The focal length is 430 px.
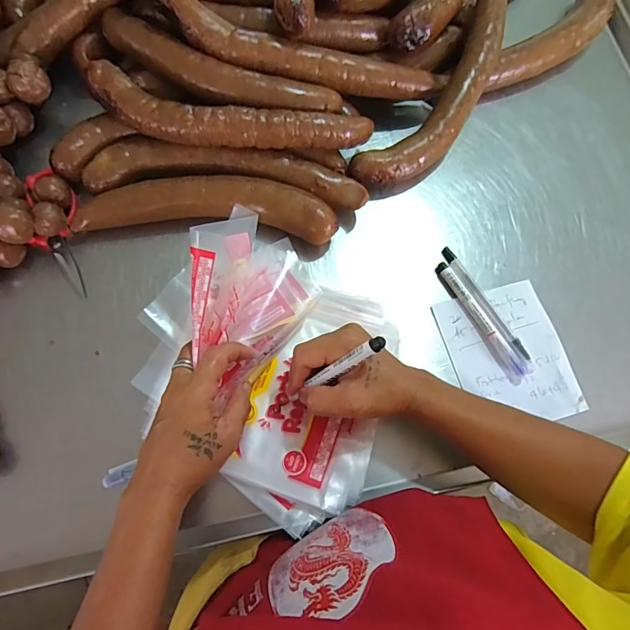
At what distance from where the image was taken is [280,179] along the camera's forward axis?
0.432 meters

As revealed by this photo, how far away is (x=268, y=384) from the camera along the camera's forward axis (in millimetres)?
394

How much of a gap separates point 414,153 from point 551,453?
30.5 cm

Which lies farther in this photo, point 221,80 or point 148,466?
point 221,80

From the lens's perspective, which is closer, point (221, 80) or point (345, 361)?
point (345, 361)

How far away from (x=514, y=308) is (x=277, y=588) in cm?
33.8

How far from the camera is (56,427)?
1.289ft

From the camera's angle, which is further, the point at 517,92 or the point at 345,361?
the point at 517,92

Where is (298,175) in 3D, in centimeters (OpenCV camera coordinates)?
(-1.8, -14.0, 43.4)

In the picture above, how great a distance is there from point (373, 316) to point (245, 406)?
0.499 ft

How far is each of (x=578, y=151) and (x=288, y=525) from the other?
0.504 meters

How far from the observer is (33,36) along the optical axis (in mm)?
444

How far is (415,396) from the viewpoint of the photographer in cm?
33.9

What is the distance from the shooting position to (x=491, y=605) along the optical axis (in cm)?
20.1

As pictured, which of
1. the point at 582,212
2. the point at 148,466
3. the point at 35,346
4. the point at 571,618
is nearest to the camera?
the point at 571,618

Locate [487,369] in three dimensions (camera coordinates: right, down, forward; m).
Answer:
(0.167, 0.054, 0.428)

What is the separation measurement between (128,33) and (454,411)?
1.572 ft

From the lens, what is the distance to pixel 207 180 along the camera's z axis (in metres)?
0.420

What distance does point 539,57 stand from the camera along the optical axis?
0.504 m

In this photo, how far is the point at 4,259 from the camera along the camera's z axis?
0.401 m

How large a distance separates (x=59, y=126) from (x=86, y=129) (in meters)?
0.089

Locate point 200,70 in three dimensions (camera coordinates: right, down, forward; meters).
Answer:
(-0.113, -0.240, 0.421)

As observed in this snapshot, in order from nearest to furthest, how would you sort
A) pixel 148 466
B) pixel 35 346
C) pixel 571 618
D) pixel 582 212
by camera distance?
pixel 571 618 < pixel 148 466 < pixel 35 346 < pixel 582 212
